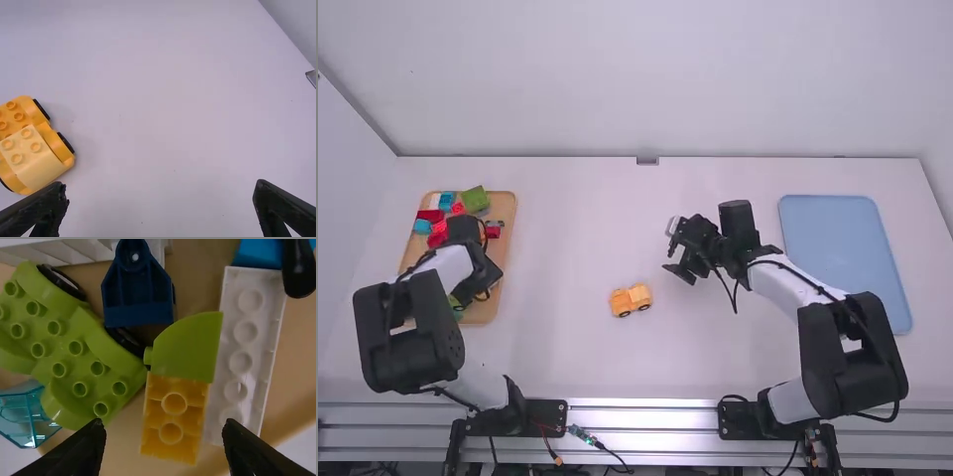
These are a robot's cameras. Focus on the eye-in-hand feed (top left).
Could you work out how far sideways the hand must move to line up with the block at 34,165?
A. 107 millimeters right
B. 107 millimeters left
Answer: B
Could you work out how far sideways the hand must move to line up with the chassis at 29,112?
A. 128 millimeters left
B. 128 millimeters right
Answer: A
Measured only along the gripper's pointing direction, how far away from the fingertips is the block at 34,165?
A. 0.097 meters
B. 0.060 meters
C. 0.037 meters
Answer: B
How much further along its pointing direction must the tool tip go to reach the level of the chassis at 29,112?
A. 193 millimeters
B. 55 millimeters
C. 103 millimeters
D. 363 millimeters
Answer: C
